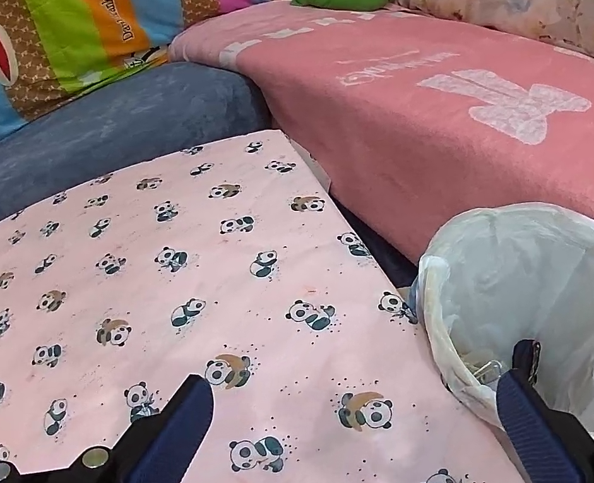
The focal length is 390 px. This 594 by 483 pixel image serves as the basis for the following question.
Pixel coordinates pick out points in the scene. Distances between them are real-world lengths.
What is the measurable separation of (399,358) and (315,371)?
0.06 meters

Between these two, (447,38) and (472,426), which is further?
(447,38)

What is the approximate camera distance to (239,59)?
2.591 ft

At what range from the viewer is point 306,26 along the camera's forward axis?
34.77 inches

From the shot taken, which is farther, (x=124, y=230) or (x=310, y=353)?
(x=124, y=230)

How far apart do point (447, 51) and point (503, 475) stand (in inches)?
29.90

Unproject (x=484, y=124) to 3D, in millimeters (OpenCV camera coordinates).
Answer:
(227, -149, 426)

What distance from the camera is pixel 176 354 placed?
0.28m

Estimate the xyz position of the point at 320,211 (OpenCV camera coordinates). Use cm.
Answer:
(2.4, -3.1, 39.5)

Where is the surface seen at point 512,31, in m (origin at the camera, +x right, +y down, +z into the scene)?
(0.583, -0.613, 0.864)

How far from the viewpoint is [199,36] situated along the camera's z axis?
95.3 centimetres

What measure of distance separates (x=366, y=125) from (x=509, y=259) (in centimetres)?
28.6

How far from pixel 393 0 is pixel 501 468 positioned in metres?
1.37

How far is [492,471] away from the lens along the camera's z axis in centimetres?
18.5

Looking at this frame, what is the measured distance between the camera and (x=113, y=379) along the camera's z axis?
0.887 ft

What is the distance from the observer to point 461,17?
986mm

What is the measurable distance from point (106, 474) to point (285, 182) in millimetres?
395

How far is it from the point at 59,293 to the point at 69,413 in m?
0.14

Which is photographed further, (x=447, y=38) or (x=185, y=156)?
(x=447, y=38)

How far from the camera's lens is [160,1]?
88.8 cm

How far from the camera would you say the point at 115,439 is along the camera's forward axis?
0.23 meters

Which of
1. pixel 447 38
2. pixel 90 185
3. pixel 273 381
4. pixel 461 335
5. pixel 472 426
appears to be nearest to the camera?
pixel 472 426

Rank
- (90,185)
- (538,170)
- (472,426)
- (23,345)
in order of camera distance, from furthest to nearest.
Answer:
(90,185)
(538,170)
(23,345)
(472,426)
